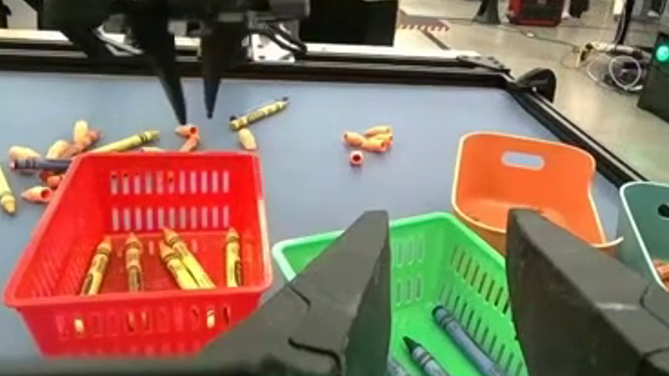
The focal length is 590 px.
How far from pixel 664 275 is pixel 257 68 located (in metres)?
0.525

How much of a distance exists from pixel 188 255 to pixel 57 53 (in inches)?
17.98

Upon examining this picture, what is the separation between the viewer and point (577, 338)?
7.3 centimetres

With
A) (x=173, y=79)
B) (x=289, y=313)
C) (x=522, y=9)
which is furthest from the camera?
(x=522, y=9)

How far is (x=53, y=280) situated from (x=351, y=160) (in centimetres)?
28.5

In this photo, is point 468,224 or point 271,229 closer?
point 468,224

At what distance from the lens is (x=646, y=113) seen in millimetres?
3737

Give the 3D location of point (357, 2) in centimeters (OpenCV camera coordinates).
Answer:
(8.8, -71.0, 222.0)

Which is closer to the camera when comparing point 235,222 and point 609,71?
point 235,222

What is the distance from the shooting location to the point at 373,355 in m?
0.082

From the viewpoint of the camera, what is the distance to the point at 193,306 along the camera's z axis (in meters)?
0.275

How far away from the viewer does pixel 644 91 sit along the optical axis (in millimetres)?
3650

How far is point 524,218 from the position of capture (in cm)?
9.7

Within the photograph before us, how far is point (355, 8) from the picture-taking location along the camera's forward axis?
7.324ft

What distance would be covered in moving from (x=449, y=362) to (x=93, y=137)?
1.241ft

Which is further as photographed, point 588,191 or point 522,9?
point 522,9

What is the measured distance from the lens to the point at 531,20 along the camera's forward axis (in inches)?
204.90

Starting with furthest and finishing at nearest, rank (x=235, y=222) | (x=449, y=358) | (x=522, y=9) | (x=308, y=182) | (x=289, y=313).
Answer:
(x=522, y=9) > (x=308, y=182) > (x=235, y=222) > (x=449, y=358) > (x=289, y=313)

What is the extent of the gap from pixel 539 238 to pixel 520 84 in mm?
693

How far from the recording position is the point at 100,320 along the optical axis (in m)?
0.271

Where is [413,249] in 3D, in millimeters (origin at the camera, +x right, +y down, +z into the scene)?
(46, 35, 341)

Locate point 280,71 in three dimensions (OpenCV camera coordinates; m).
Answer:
(-0.066, -0.147, 0.745)

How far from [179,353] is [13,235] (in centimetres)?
18.3
